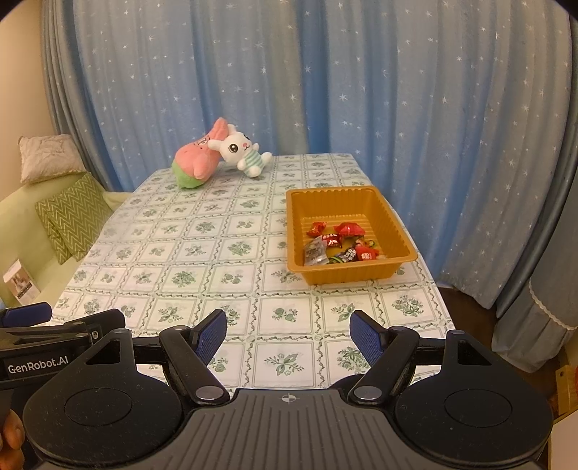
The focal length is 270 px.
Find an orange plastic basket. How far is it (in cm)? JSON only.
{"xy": [362, 204], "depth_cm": 61.2}
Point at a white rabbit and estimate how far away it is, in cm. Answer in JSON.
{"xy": [235, 149], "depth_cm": 76.4}
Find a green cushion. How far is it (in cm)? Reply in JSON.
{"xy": [77, 213], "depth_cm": 109.3}
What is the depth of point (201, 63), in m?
0.915
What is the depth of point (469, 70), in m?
0.620
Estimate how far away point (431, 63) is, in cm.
67.0
